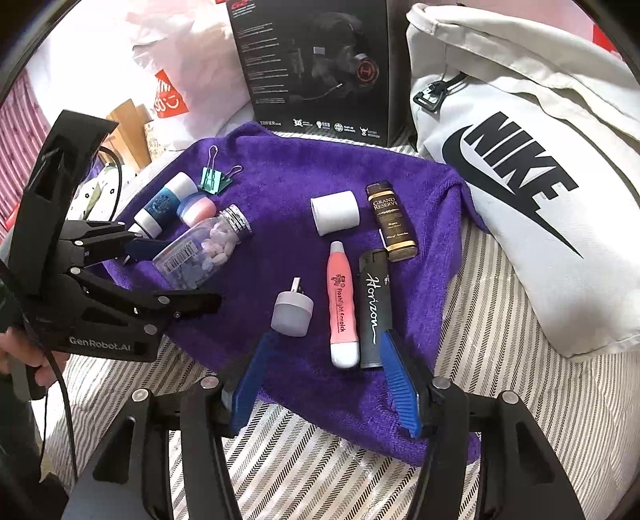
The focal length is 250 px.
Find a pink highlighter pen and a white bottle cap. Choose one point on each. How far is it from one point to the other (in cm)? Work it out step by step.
Pink highlighter pen: pixel (345, 349), depth ≈ 13.2 cm
White bottle cap: pixel (336, 212), depth ≈ 17.5 cm
Gap in the image plane ≈ 8.7 cm
Depth gap = 17.5 - 13.2 = 4.3 cm
Straight-line distance = √(gap in the image plane² + depth gap²) = √(8.7² + 4.3²) = 9.7 cm
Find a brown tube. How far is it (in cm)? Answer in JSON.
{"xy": [399, 239], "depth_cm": 17.1}
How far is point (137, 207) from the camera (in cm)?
22.6
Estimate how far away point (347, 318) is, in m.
0.142
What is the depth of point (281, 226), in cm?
20.5
